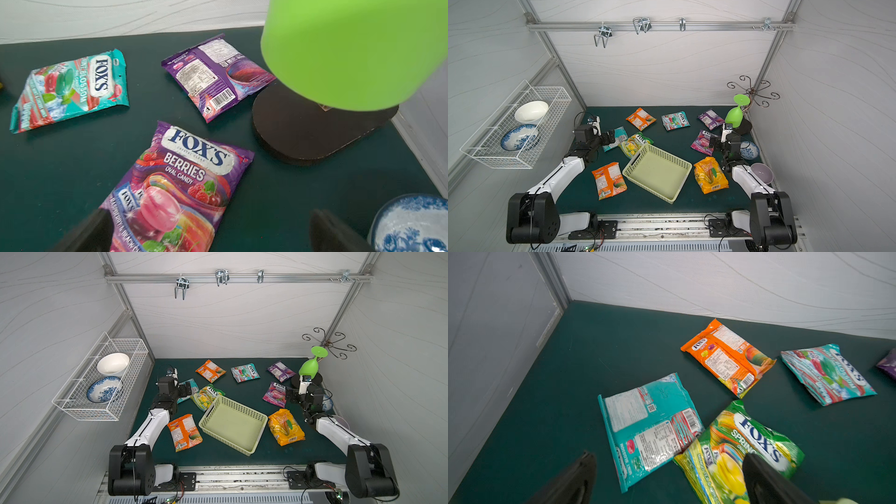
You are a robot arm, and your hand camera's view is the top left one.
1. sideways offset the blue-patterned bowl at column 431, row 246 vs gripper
20.2 centimetres right
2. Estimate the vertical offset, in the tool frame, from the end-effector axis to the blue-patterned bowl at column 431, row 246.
10.2 centimetres down
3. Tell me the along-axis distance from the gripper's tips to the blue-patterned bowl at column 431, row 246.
5.2 centimetres
